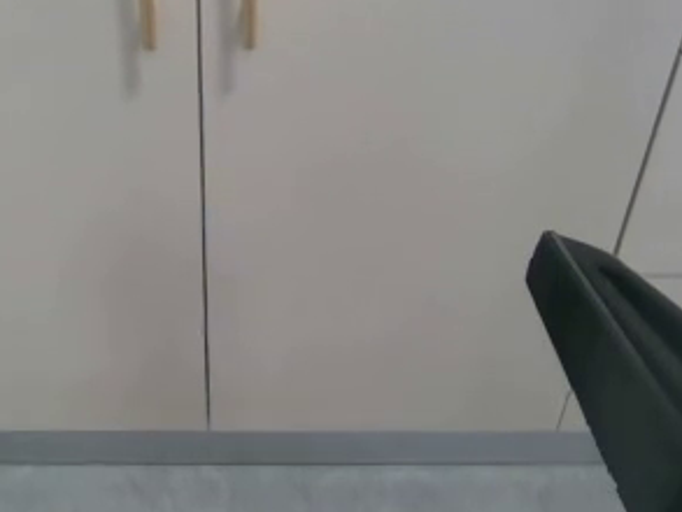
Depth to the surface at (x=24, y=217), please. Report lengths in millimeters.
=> 719 millimeters.
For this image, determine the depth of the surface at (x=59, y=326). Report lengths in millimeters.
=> 797 millimeters.
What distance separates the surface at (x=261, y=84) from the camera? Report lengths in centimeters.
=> 68.5 centimeters.
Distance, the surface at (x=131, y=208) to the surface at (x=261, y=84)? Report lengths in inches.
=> 7.0 inches.
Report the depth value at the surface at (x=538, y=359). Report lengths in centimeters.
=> 91.1 centimeters.
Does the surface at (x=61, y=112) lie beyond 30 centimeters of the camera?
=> Yes.
